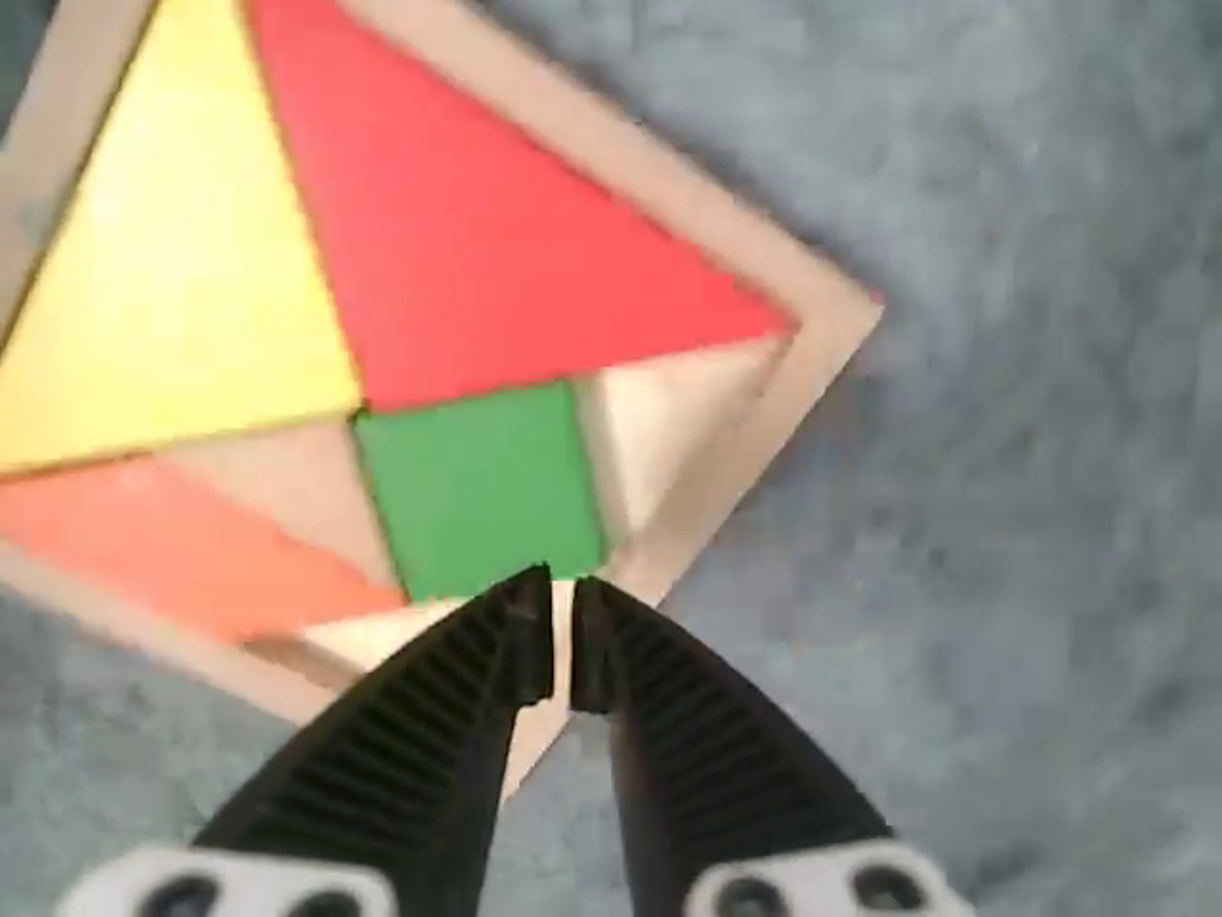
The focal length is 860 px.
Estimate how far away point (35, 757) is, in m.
0.169
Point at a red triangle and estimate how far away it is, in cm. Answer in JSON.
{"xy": [478, 249], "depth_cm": 12.8}
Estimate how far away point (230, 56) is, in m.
0.119
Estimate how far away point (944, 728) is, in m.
0.175
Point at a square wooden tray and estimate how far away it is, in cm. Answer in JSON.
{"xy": [823, 362], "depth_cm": 13.9}
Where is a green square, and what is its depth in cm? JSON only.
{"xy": [478, 488], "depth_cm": 14.3}
